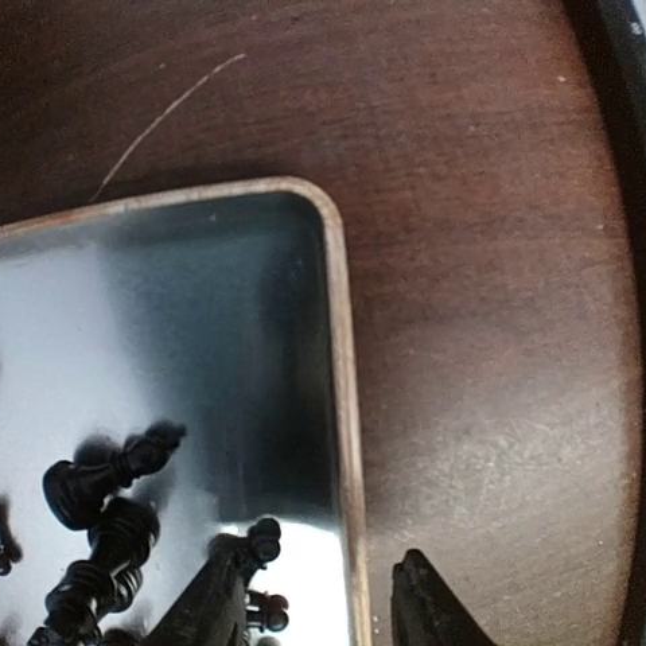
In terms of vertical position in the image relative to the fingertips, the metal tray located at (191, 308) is further up.
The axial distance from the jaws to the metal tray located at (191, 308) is 4 centimetres.
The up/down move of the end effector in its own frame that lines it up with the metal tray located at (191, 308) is 5 centimetres up.
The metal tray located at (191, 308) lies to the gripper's left.
